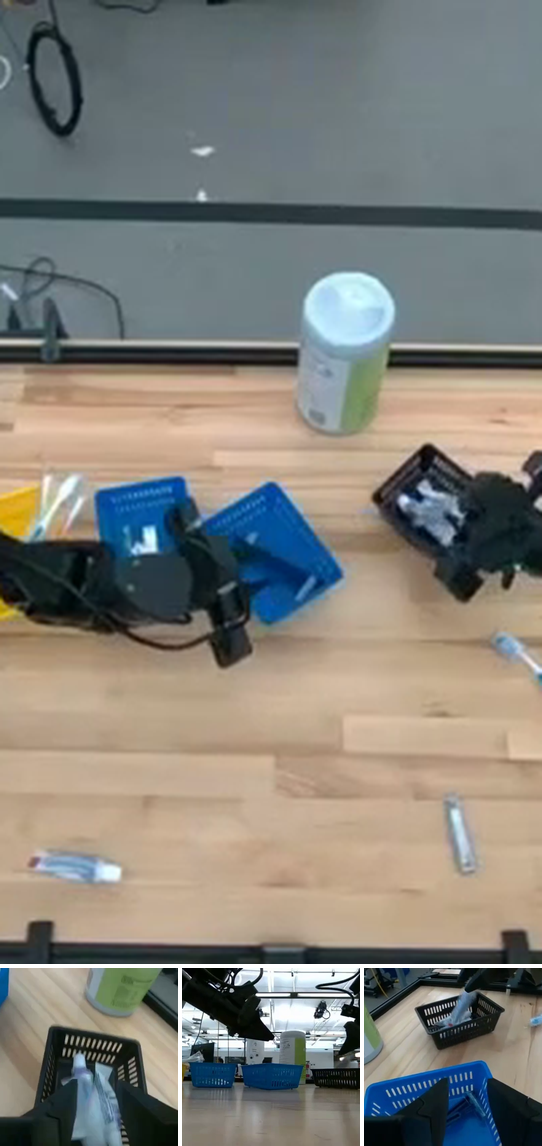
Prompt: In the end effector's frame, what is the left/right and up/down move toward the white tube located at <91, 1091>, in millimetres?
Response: 3 mm to the left, then 47 mm down.

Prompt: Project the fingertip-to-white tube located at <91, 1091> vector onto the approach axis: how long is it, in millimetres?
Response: 66 mm.

